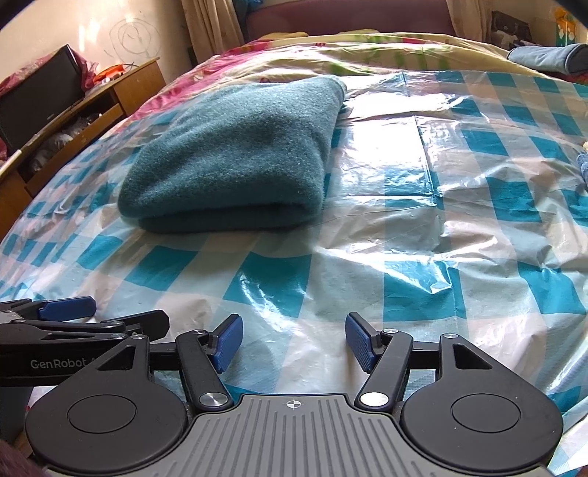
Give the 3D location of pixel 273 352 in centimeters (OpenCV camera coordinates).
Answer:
(-1.3, 5.7, 15.4)

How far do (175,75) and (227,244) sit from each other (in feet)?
7.872

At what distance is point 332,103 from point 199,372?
323mm

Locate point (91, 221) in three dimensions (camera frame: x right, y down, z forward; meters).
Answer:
(-0.296, -0.048, 0.317)

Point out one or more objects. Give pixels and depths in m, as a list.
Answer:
- cloth (235, 154): 0.236 m

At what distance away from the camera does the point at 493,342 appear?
12.0 centimetres

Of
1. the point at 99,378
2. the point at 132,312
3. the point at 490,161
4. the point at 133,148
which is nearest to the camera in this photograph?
the point at 99,378

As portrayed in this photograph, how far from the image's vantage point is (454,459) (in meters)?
0.034

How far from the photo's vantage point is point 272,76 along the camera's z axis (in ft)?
1.738

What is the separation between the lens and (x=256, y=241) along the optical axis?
237 mm

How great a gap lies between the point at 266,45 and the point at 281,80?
741mm

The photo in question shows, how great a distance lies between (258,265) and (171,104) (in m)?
0.697

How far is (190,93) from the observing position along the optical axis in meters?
0.679

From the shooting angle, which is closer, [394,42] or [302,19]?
[394,42]

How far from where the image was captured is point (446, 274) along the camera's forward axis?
16.3 cm

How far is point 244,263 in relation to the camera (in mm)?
216

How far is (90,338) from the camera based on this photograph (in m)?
0.091

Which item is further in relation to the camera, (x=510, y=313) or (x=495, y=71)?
(x=495, y=71)
